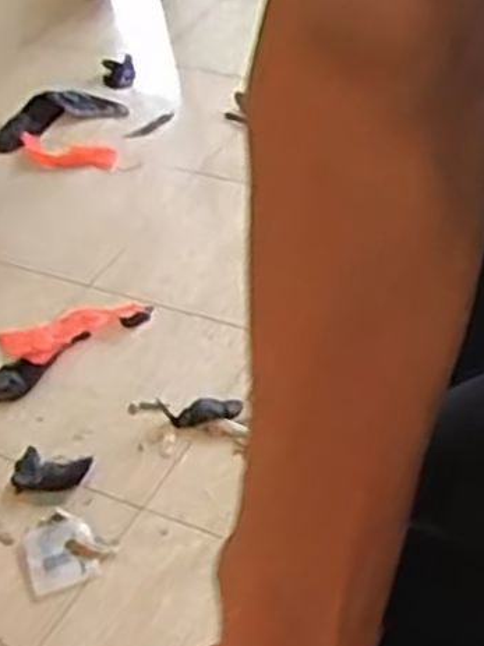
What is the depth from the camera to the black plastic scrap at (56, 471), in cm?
110.3
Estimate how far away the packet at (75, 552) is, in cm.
102.7
